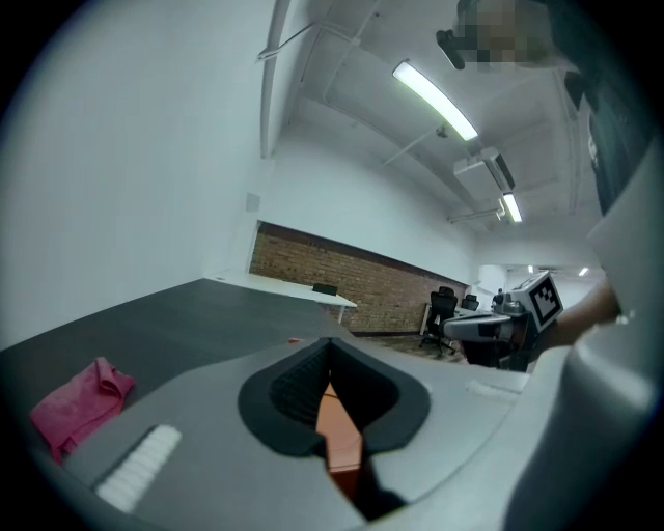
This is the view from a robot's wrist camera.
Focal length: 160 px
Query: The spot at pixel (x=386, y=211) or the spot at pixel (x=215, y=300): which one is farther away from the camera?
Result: The spot at pixel (x=386, y=211).
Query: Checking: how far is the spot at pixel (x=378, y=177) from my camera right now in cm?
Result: Roughly 219 cm.
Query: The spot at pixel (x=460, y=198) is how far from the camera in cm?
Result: Roughly 244 cm.
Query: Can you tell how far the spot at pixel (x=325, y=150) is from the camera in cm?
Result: Roughly 188 cm.
